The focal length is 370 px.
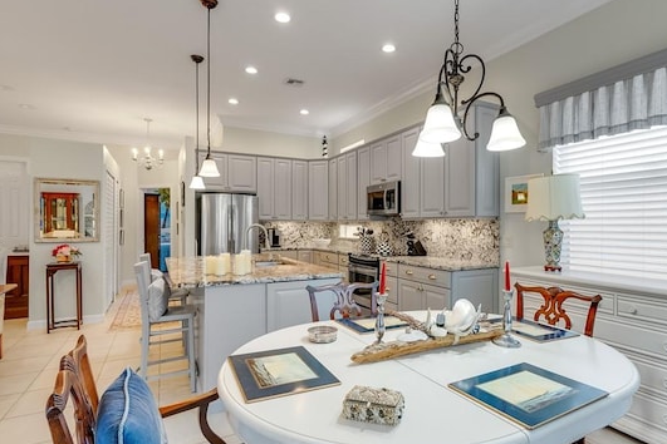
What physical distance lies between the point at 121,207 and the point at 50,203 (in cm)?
273

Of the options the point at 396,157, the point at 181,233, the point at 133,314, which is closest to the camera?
the point at 396,157

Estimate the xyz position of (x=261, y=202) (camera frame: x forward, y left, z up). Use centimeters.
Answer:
(611, 114, 32)

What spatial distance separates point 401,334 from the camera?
5.39ft

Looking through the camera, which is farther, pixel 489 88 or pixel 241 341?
pixel 489 88

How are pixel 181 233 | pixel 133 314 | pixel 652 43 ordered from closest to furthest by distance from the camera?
pixel 652 43 → pixel 133 314 → pixel 181 233

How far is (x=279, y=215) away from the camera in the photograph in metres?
6.22

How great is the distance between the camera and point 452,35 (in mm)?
3396

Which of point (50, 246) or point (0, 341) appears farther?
point (50, 246)

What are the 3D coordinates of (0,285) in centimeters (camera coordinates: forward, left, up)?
(355, 295, -56)

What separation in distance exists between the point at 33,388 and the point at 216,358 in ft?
5.50

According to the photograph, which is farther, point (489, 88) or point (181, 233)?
point (181, 233)

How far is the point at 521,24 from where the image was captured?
10.3 ft

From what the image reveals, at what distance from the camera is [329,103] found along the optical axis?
5.44 metres

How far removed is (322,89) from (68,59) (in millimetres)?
2762

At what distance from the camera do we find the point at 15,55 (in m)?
4.09

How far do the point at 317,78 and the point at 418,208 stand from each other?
6.58 ft

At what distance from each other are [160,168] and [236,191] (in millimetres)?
3264

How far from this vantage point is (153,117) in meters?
6.31

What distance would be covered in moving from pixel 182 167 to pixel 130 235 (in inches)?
91.7

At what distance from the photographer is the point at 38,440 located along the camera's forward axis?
7.95 feet

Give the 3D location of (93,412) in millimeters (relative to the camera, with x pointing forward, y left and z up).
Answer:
(1165, 708, -565)

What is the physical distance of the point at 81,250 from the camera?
5186 mm
